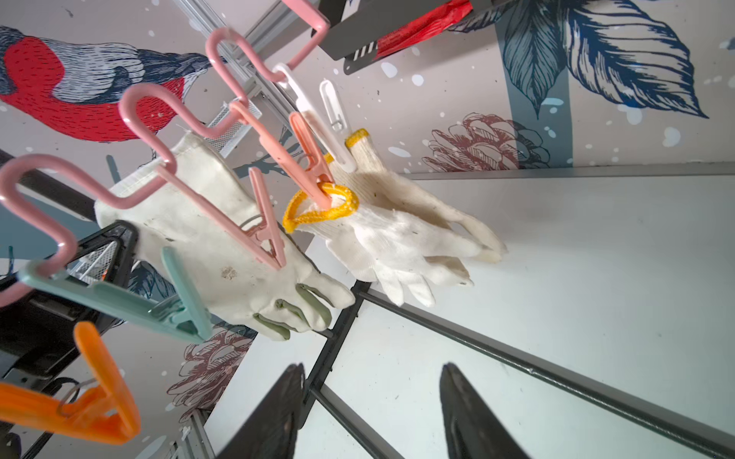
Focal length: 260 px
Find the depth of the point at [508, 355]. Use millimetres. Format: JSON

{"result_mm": 349}

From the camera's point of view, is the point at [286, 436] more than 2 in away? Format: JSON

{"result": true}

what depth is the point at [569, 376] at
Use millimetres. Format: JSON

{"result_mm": 310}

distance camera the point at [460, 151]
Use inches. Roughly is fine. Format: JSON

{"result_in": 23}

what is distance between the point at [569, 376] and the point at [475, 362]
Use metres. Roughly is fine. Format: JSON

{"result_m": 0.11}

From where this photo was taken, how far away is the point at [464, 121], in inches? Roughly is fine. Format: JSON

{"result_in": 21}

